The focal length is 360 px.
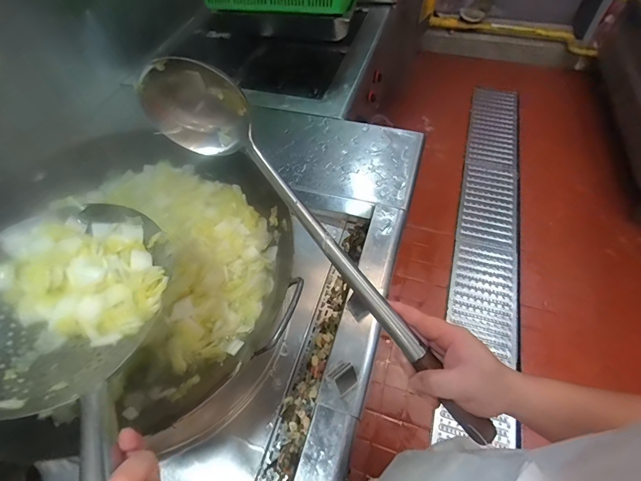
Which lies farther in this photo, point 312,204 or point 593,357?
point 593,357

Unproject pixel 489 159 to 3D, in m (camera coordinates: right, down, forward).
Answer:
(0.918, -0.437, 1.967)

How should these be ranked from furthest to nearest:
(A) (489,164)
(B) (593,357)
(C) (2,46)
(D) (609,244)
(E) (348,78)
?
1. (A) (489,164)
2. (D) (609,244)
3. (B) (593,357)
4. (E) (348,78)
5. (C) (2,46)

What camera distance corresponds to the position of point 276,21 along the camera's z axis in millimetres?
1242

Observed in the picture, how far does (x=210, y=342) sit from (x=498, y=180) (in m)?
1.776

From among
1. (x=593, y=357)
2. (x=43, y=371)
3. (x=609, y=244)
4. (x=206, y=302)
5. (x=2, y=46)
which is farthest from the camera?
(x=609, y=244)

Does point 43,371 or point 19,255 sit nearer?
point 43,371

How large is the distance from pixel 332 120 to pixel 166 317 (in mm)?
731

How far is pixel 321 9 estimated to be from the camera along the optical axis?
3.712 feet

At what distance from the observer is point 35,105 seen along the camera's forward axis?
91.4cm

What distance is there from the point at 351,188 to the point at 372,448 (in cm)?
92.0

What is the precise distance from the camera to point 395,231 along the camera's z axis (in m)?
0.826

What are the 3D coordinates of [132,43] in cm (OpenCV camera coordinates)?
(-60.7, -63.3, 116.6)

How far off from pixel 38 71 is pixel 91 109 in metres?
0.135

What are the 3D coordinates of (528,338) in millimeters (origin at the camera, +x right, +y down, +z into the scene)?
(832, 393, 1448)

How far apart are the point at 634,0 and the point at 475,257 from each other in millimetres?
1344

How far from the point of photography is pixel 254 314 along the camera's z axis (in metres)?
0.581

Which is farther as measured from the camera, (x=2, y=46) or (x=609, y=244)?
(x=609, y=244)

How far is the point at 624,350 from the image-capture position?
53.58 inches

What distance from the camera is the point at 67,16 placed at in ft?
3.183

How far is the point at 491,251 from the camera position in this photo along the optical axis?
166.9 cm

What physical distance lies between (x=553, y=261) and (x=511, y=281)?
0.209m

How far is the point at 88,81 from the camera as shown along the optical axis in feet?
3.329
